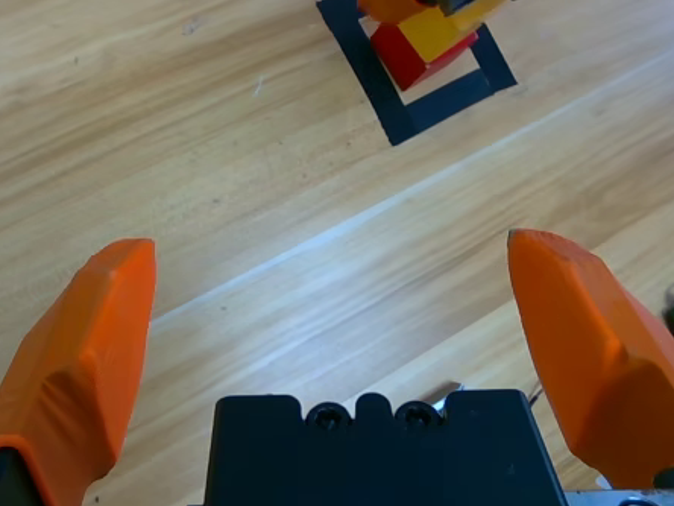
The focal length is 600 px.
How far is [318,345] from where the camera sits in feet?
1.137

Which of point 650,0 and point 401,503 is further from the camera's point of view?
point 650,0

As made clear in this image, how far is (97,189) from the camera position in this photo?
322 mm

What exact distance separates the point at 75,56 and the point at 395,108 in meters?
0.193

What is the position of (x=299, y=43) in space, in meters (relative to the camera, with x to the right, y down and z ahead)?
(-0.023, -0.130, 0.362)

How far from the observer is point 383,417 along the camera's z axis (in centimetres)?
8.1

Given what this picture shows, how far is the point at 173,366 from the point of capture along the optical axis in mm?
324

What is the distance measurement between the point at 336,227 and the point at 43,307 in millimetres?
169

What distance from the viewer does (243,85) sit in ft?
1.149

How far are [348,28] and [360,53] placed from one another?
0.060ft

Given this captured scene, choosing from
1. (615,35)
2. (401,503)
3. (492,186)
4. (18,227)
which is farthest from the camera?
(615,35)

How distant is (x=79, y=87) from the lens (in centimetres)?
32.5

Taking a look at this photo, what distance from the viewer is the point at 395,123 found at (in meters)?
0.374

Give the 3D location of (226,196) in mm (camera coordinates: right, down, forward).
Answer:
(-64, -33, 341)

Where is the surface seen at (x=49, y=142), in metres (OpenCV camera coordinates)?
(-0.160, -0.061, 0.318)

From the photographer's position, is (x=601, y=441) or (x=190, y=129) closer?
(x=601, y=441)

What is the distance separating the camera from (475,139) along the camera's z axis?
1.271 feet

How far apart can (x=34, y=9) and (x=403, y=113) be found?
0.743 ft

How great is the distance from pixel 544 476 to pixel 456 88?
34.5cm

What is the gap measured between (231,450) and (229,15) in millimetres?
329

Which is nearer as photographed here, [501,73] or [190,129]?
[190,129]

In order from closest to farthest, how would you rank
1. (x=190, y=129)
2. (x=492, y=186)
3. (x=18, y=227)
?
1. (x=18, y=227)
2. (x=190, y=129)
3. (x=492, y=186)

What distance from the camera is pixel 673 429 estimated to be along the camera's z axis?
9.2cm
